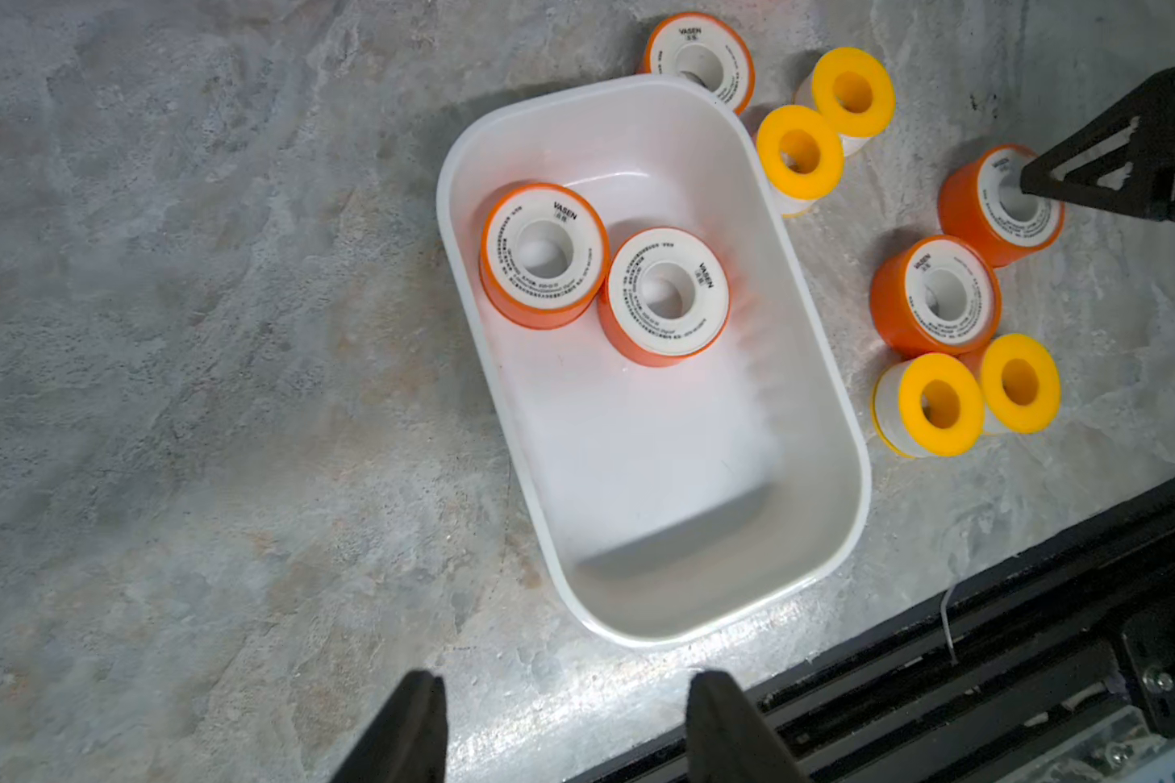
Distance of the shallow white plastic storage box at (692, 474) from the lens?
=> I'd estimate 31.0 centimetres.
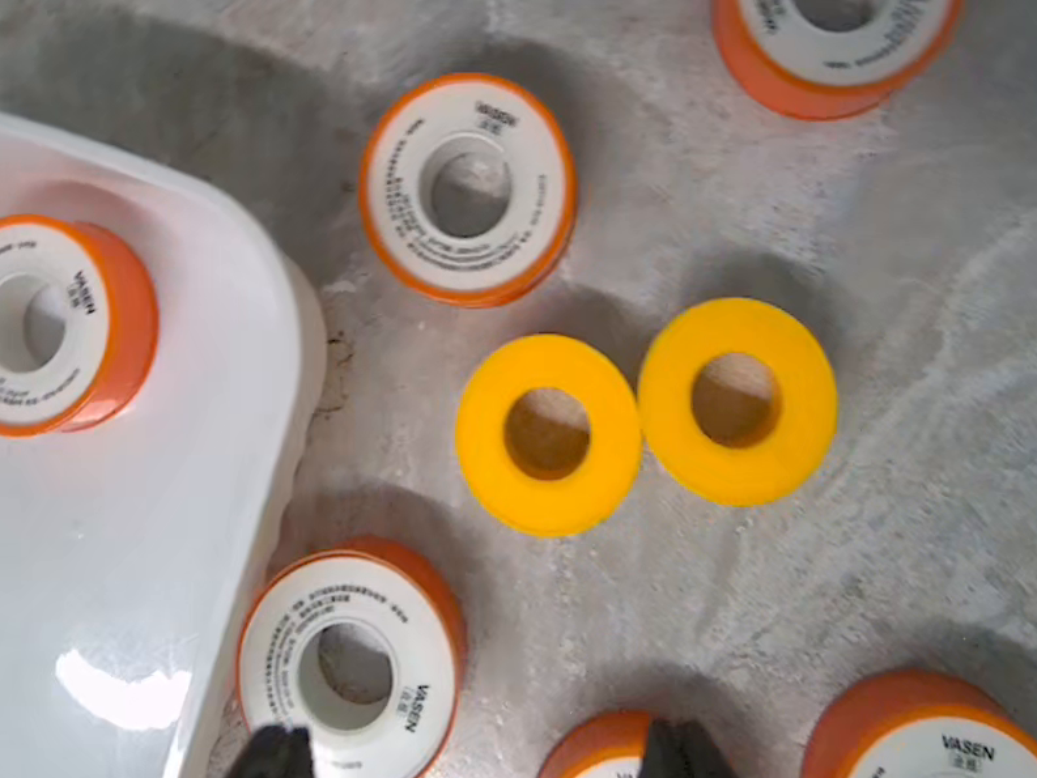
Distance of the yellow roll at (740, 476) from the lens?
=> I'd estimate 26.7 centimetres.
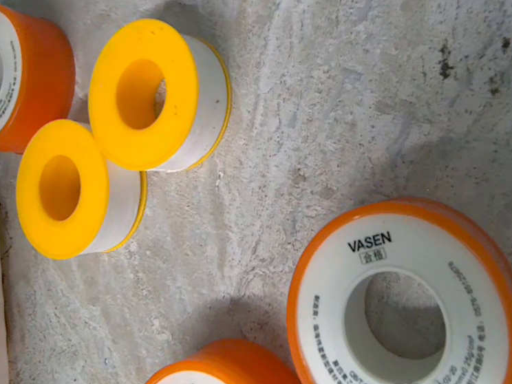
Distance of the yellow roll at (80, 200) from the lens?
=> I'd estimate 19.4 centimetres.
